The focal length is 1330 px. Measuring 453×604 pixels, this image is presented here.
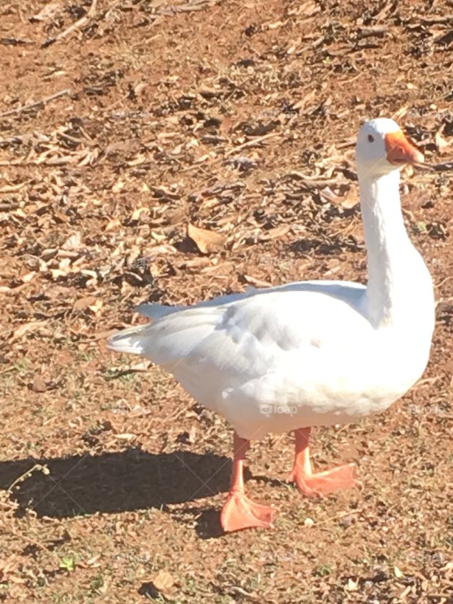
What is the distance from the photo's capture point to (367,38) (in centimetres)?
1035

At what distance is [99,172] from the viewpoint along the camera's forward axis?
384 inches

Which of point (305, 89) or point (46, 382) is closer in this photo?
point (46, 382)

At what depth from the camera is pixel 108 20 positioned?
1151 centimetres

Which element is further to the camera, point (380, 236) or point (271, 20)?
point (271, 20)

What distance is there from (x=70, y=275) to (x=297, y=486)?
112 inches

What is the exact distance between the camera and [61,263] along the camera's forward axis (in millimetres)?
8760

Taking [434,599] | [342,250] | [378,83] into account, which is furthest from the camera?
[378,83]

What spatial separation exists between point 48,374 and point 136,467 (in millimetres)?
1180

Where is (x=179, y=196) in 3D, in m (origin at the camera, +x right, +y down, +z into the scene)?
(-0.32, -0.73, 9.24)

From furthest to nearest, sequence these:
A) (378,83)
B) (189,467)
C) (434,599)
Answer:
1. (378,83)
2. (189,467)
3. (434,599)

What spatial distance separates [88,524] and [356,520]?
1276mm

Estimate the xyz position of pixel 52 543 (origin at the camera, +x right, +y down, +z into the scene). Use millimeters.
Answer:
(-814, 1126, 6158)

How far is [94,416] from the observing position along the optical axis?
7213 mm

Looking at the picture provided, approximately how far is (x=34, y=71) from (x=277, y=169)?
9.63 feet

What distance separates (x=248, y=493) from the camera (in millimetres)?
6392

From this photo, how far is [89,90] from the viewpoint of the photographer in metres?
10.7

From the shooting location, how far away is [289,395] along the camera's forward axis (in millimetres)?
5767

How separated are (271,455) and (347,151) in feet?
10.3

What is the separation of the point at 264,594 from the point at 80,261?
144 inches

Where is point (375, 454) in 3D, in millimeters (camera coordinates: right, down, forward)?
(740, 754, 6527)

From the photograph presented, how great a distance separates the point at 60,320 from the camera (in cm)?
821
